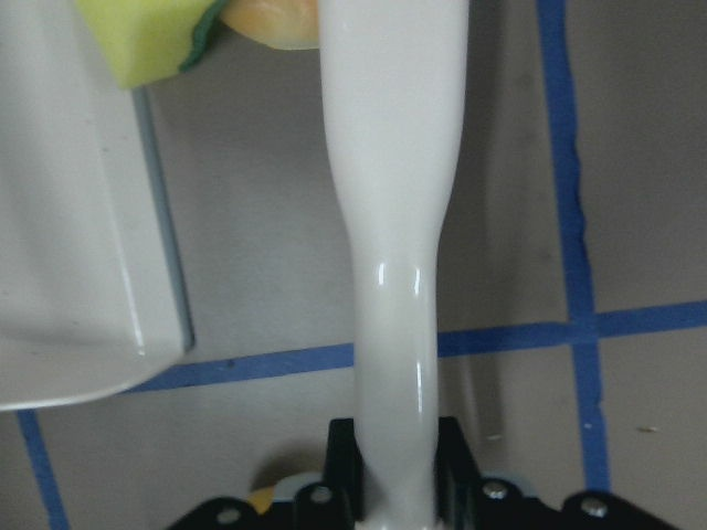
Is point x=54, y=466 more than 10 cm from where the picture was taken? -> yes
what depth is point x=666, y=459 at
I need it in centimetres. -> ~19.8 cm
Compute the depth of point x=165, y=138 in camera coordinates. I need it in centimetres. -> ~19.4 cm
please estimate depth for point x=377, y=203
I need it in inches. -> ~5.1 in
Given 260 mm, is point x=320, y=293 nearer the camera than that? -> yes
